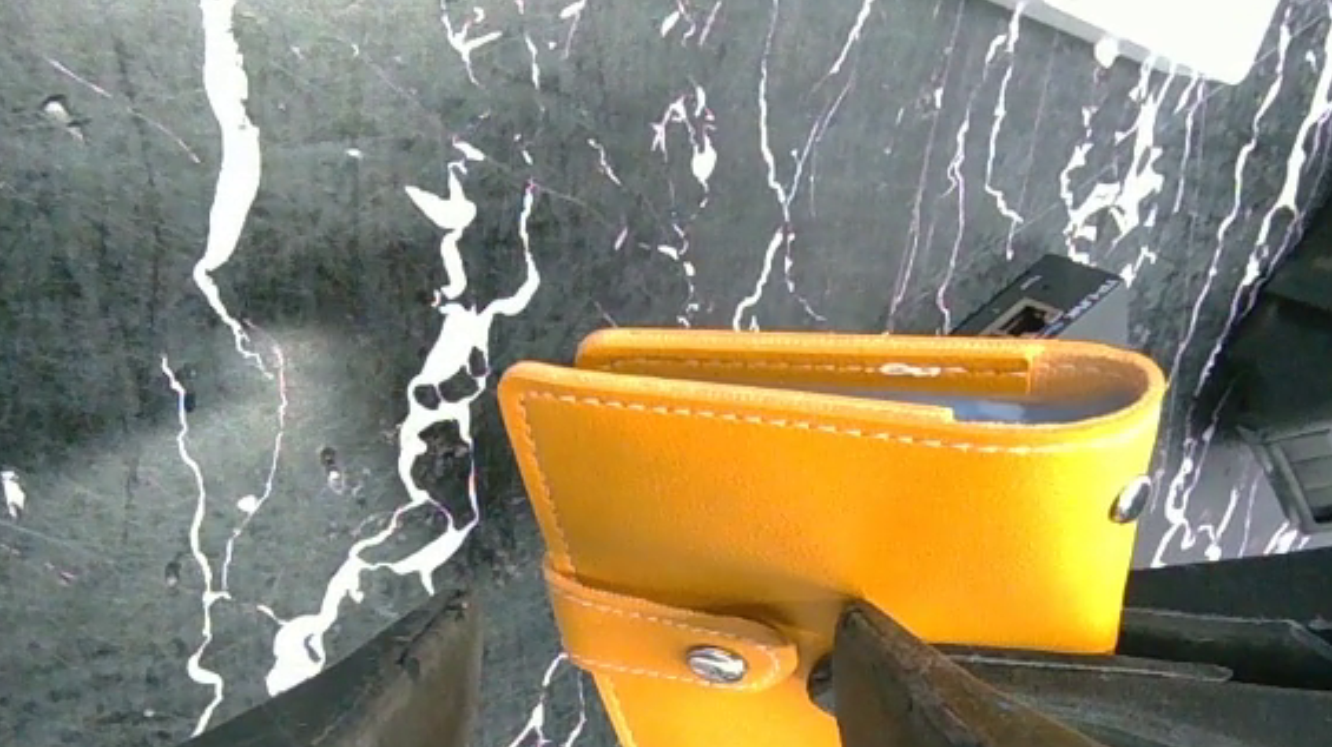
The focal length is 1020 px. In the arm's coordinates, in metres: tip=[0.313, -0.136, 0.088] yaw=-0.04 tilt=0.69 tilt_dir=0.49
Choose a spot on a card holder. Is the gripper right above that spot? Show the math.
Card holder: at (772, 474)
Going straight down, the gripper lands at: (619, 587)
Gap right in the picture ≈ 0.009 m
Gap up in the picture ≈ 0.027 m
Picture right, in the arm's axes = (cos(yaw), sin(yaw)) = (cos(-0.04), sin(-0.04)) = (0.999, -0.040)
Picture up, in the arm's axes = (-sin(yaw), cos(yaw)) = (0.040, 0.999)
Move = gap right · picture right + gap up · picture up = 0.009 · (0.999, -0.040) + 0.027 · (0.040, 0.999) = (0.010, 0.027) m
Goal = tip + move = (0.313, -0.136) + (0.010, 0.027) = (0.323, -0.109) m
Distance to move = √(0.010² + 0.027²) = 0.029 m
Lined up (within 0.02 m)? 0.029 ≥ 0.02, so no
